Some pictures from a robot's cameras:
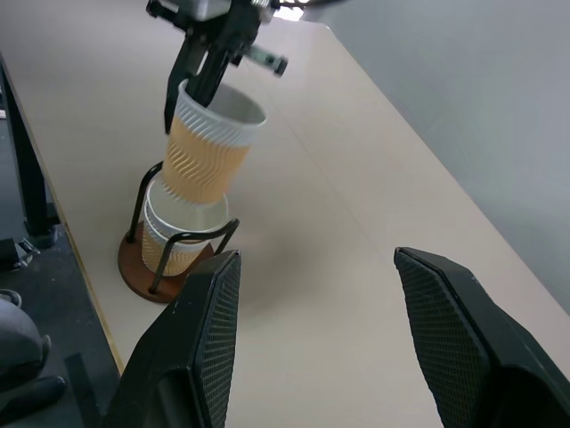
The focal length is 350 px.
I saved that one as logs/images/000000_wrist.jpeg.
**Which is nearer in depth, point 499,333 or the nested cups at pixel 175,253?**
Point 499,333

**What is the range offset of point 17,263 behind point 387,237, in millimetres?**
Around 500 mm

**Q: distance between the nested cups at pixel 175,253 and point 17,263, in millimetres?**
Around 1064 mm

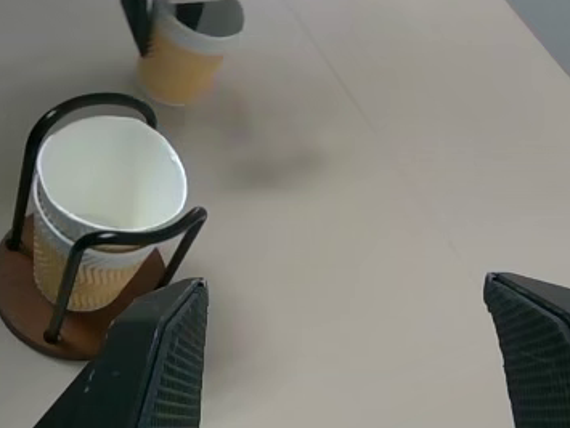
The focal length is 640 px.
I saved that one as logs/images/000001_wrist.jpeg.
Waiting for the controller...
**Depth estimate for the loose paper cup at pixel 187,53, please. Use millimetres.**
Around 444 mm

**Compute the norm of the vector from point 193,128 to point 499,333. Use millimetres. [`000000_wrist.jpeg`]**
Around 225 mm

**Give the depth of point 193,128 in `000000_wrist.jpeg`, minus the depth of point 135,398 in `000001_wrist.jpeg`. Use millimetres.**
178 mm

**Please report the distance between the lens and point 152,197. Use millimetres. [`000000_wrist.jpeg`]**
Around 306 mm

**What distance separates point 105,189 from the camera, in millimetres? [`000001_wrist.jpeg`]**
Around 339 mm

